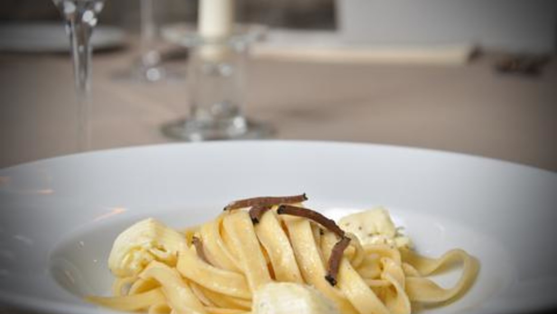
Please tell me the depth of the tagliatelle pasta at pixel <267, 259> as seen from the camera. Looks like 57.1 cm.
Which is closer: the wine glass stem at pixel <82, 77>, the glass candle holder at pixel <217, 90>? Should be the wine glass stem.
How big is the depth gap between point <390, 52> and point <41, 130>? Something like 30.1 cm.
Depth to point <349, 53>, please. Roughly 113.4 cm.
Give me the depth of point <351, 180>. Approximately 66.4 cm.
